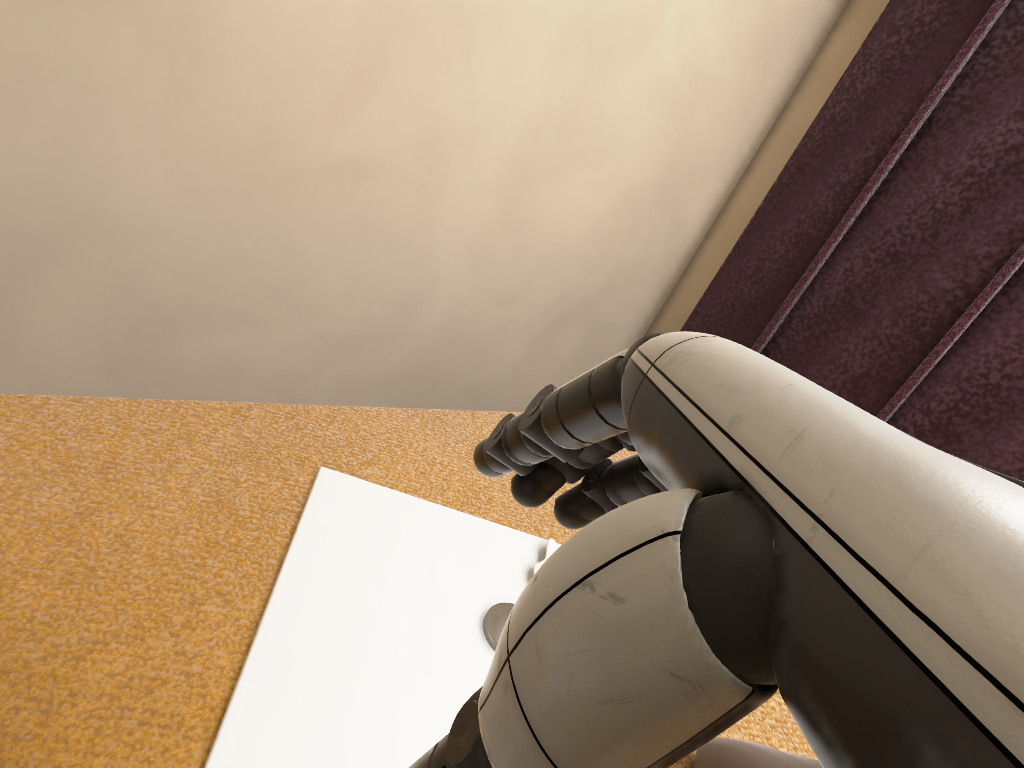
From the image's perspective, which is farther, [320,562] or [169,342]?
[169,342]

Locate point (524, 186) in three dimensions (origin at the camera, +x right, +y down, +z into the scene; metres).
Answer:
(0.029, -0.461, 1.391)

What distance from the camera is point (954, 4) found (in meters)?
1.35

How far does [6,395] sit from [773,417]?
73.5cm

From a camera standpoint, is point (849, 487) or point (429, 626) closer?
point (849, 487)

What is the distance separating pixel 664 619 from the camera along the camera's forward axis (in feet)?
0.31

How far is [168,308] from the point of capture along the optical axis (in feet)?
3.67

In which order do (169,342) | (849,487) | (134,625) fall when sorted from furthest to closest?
1. (169,342)
2. (134,625)
3. (849,487)

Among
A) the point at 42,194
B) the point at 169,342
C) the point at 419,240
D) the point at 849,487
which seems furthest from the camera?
the point at 419,240

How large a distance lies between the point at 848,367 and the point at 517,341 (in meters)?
0.85

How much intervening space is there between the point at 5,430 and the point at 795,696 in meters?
0.70

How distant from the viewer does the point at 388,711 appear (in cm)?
48.7

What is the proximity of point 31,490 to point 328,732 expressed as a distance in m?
0.33

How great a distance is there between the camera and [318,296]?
50.14 inches

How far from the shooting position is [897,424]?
1.39 metres

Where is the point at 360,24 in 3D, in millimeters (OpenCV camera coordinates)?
(-257, -610, 1012)

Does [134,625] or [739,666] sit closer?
[739,666]

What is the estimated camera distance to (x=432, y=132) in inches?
46.98

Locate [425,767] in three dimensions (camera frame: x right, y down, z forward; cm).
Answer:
(-2.0, 8.6, 13.5)

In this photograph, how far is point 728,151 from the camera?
5.573 ft

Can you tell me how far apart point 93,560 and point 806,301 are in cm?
158.2

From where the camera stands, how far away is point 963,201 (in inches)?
51.97

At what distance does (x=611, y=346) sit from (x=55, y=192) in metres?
1.47
